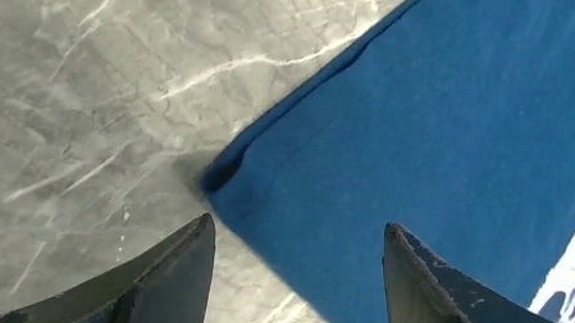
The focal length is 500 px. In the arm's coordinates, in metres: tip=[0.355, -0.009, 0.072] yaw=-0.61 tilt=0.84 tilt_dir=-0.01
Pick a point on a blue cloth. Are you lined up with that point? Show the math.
Blue cloth: at (471, 124)
Where the gripper would land if it went straight down: (194, 165)
Error right in the image ≈ 0.186 m
Error up in the image ≈ -0.026 m (as if seen from straight overhead; perspective puts the point's pixel above the landing spot)
Image right, in the arm's axes = (cos(yaw), sin(yaw)) = (cos(-0.61), sin(-0.61)) = (0.820, -0.573)
Image up, in the arm's axes = (-sin(yaw), cos(yaw)) = (0.573, 0.820)
Move = error right * image right + error up * image up = 0.186 * (0.820, -0.573) + (-0.026) * (0.573, 0.820) = (0.138, -0.128) m
Goal = tip + move = (0.355, -0.009) + (0.138, -0.128) = (0.493, -0.137) m
Distance to move = sqrt(0.138^2 + (-0.128)^2) = 0.188 m
Lined up (within 0.02 m)? 0.188 >= 0.02, so no
